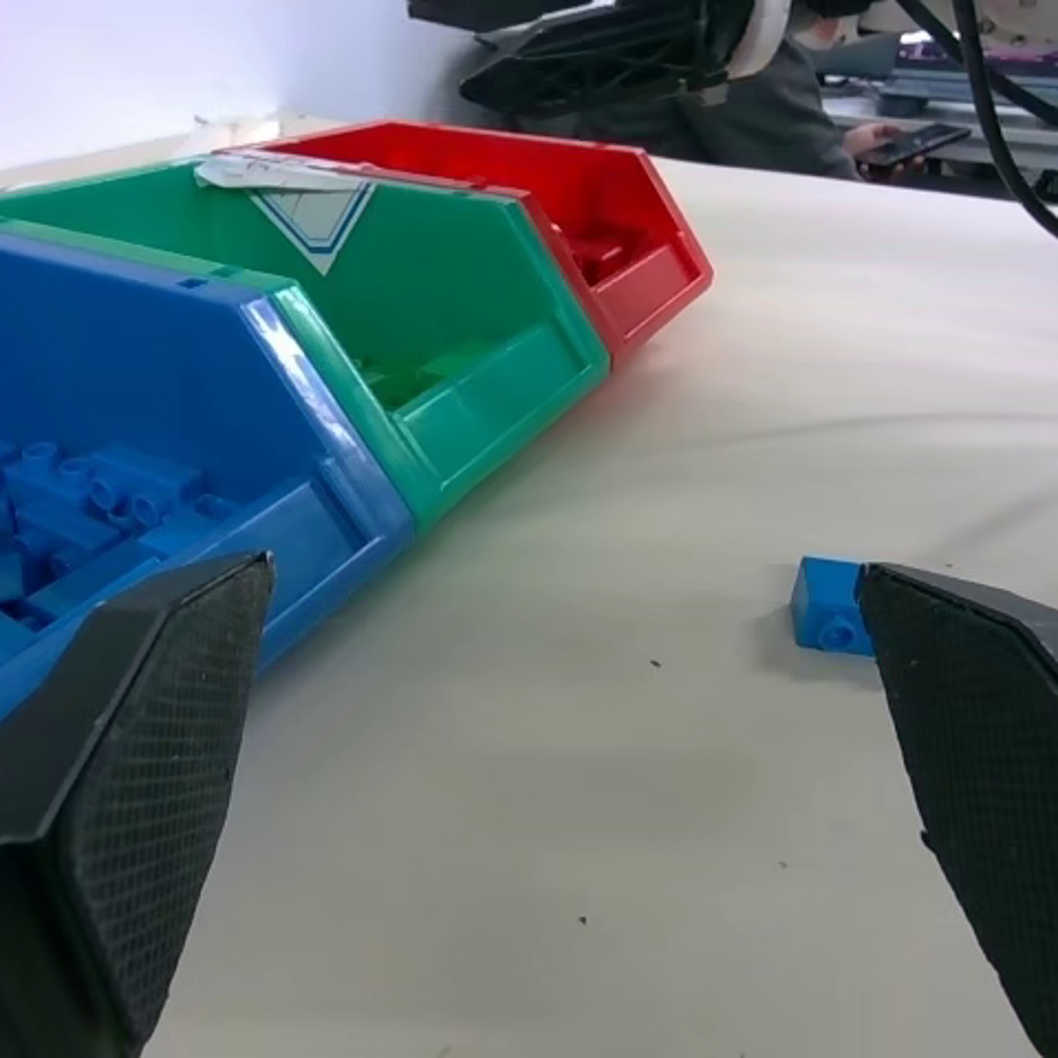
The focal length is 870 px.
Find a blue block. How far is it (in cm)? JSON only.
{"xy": [827, 622], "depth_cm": 21.1}
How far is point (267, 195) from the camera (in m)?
0.323
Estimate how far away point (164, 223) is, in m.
0.310
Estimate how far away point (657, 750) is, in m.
0.187
